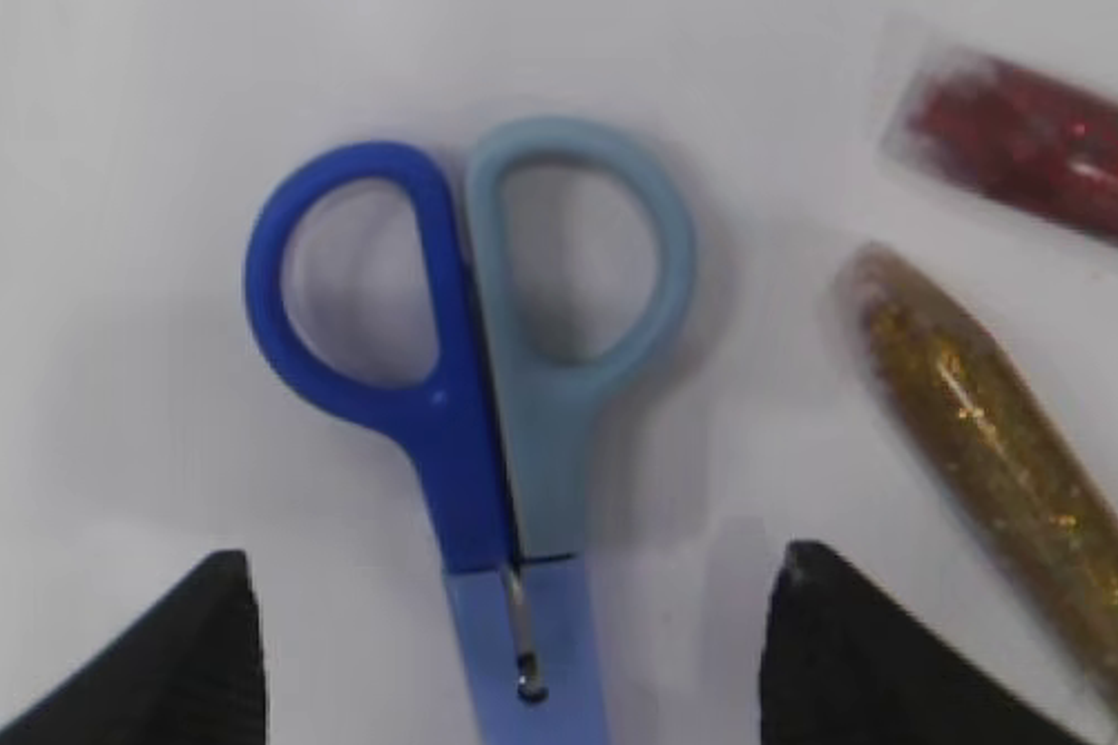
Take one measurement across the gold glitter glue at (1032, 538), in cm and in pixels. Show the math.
Real span ≈ 1.4 cm
Endpoints: (997, 563), (1098, 493)
Span in pixels = √((1098 − 997)² + (563 − 493)²) = 123 px
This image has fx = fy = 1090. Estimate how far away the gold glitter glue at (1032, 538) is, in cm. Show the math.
Depth = focal length × real span ÷ span in pixels = 1090 × 1.4 ÷ 123 = 12.4 cm
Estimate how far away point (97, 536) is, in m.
0.15
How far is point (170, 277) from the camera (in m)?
0.14
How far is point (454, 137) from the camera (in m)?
0.13
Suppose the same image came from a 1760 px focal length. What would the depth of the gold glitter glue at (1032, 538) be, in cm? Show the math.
Depth = focal length × real span ÷ span in pixels = 1760 × 1.4 ÷ 123 = 20.0 cm
